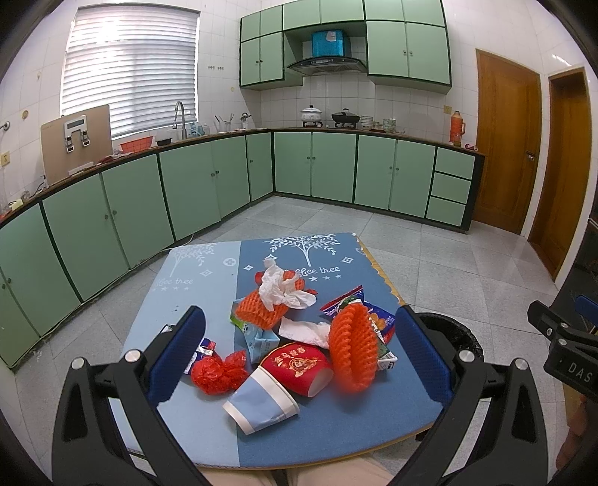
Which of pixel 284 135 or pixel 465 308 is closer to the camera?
pixel 465 308

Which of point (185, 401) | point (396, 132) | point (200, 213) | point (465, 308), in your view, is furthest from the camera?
point (396, 132)

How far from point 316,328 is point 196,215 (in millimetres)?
1646

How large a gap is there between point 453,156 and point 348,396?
2054 millimetres

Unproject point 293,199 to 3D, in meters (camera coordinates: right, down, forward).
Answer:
(-0.081, -0.508, 2.531)

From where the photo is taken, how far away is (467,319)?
0.95 metres

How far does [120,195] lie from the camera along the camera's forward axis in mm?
1084

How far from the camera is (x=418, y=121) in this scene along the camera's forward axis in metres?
2.00

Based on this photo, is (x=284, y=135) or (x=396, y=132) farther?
(x=284, y=135)

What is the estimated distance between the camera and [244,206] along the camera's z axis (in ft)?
7.54

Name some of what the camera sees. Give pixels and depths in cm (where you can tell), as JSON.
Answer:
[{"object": "crumpled red plastic wrapper", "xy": [218, 374], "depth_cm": 25.7}, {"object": "pale blue paper cup", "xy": [262, 405], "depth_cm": 22.0}, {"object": "blinded window", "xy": [130, 71]}, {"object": "red paper cup", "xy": [299, 364], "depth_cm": 28.2}, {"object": "orange foam fruit net", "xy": [353, 345]}, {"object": "low counter", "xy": [373, 418], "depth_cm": 23.1}]

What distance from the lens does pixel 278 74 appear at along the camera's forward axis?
79.34 inches

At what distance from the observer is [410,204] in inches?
77.58

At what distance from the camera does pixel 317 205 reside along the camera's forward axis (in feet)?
7.68

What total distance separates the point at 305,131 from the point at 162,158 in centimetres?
141.6

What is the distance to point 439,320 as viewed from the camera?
2.056ft

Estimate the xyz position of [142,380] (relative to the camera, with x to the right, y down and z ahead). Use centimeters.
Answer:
(-5.4, 4.6, 5.4)

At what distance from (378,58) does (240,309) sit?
2.32m
